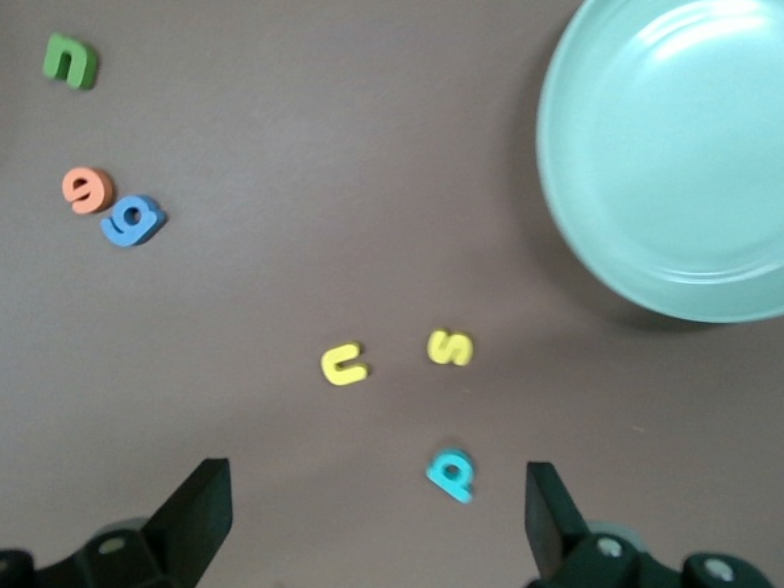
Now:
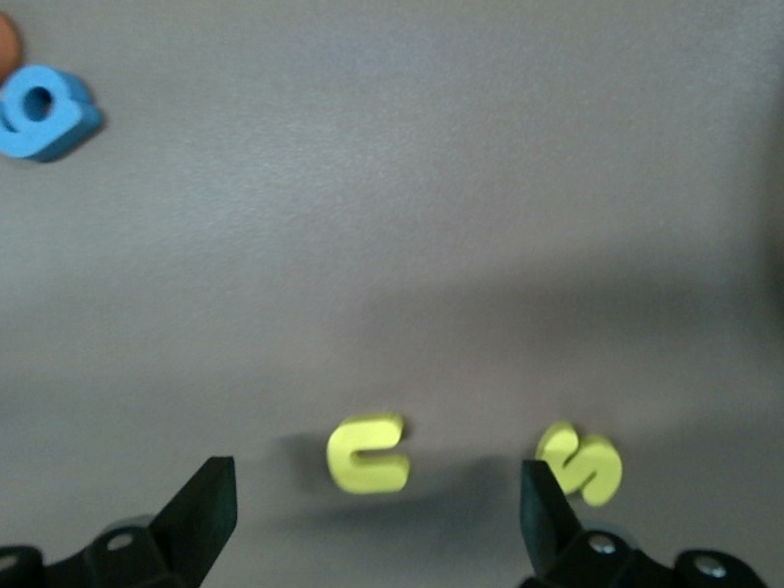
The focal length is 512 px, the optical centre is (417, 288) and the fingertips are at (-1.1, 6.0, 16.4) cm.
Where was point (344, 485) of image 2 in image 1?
[333, 381]
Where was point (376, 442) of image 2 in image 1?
[346, 357]
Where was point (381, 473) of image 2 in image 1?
[351, 372]
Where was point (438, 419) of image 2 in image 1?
[376, 339]
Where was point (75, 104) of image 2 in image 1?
[152, 212]
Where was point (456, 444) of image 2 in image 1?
[388, 350]
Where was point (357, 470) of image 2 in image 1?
[338, 372]
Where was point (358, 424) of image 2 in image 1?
[335, 349]
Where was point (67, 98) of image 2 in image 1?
[148, 210]
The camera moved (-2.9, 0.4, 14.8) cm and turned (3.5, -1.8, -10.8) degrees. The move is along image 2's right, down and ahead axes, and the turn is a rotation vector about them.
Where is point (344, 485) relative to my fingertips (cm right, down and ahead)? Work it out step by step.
Match in image 1: (333, 381)
Lens distortion: small
Corrected for the turn = (333, 381) rotated by (-3.5, 1.8, 10.8) degrees = (329, 397)
Disparity in y = 397 − 485 = -88 px
Pixels from centre = 397 − 288 = 109 px
Depth = (focal length × move down − pixels from centre × move ahead) ÷ disparity = (512 × 0.4 − 109 × 14.8) ÷ (-88) = (204.8 − 1613.2) ÷ (-88) = -1408.4 ÷ (-88) = 16.0 cm
Right of the camera = (x − centre x) × depth ÷ focal length = (344 − 417) × 16.0 ÷ 512 = -2.3 cm
Down from the camera = (y − centre y) × depth ÷ focal length = (485 − 288) × 16.0 ÷ 512 = 6.2 cm
From the fingertips = (right, down, depth) − fingertips = (-2.3, 6.2, 16.0) − (-1.1, 6.0, 16.4) = (-1.2, 0.2, -0.4) cm
Between the fingers? yes
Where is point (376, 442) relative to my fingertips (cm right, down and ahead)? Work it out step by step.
Match in image 1: (346, 357)
Lens distortion: small
Corrected for the turn = (346, 357) rotated by (-3.5, 1.8, 10.8) degrees = (347, 375)
Disparity in y = 375 − 442 = -67 px
Pixels from centre = 375 − 288 = 87 px
Depth = (focal length × move down − pixels from centre × move ahead) ÷ disparity = (512 × 0.4 − 87 × 14.8) ÷ (-67) = (204.8 − 1287.6) ÷ (-67) = -1082.8 ÷ (-67) = 16.2 cm
Right of the camera = (x − centre x) × depth ÷ focal length = (376 − 417) × 16.2 ÷ 512 = -1.3 cm
Down from the camera = (y − centre y) × depth ÷ focal length = (442 − 288) × 16.2 ÷ 512 = 4.9 cm
From the fingertips = (right, down, depth) − fingertips = (-1.3, 4.9, 16.2) − (-1.1, 6.0, 16.4) = (-0.2, -1.1, -0.2) cm
Between the fingers? maybe
